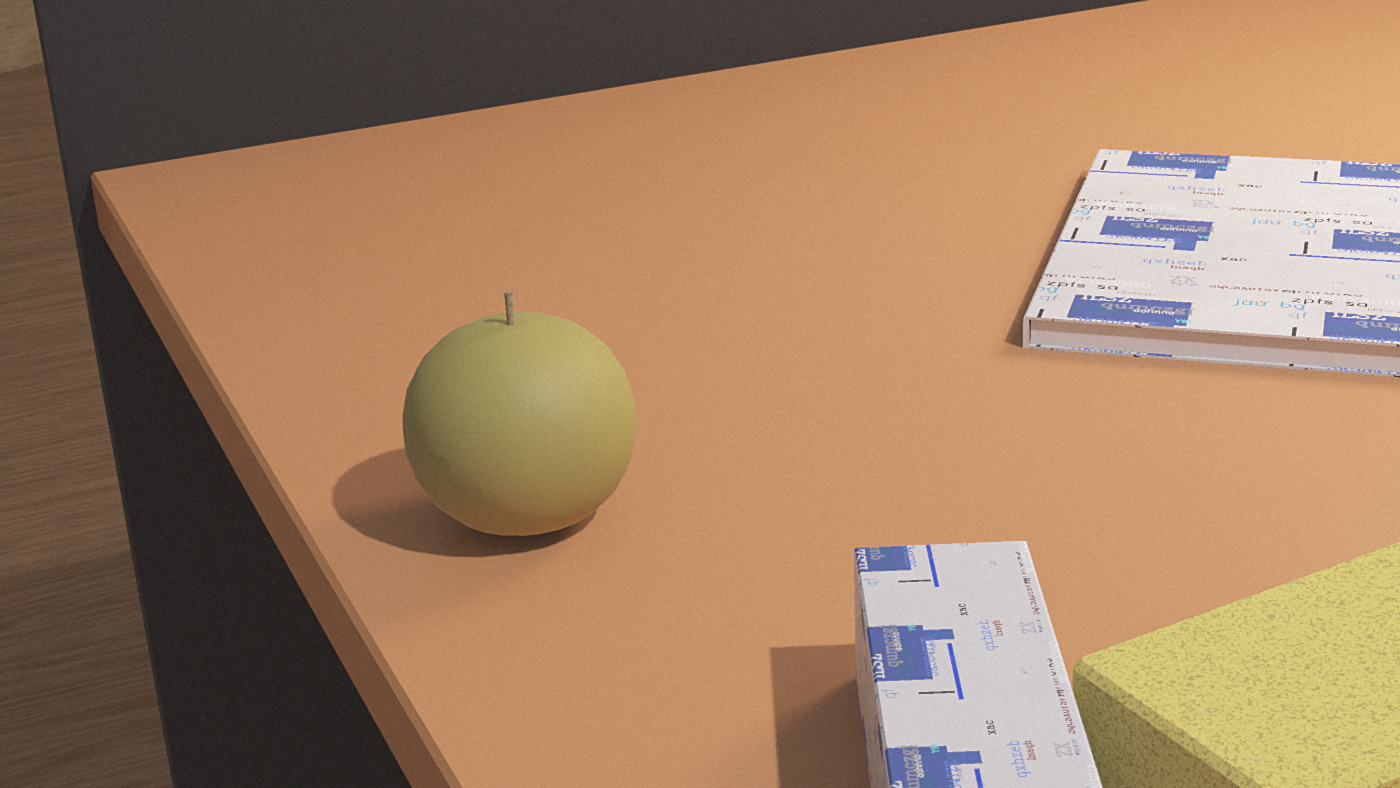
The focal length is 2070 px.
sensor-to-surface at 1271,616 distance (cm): 49.5
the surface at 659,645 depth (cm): 56.8
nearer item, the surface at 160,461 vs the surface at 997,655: surface at 997,655
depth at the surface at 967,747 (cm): 44.8
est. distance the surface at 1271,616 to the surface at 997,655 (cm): 6.9
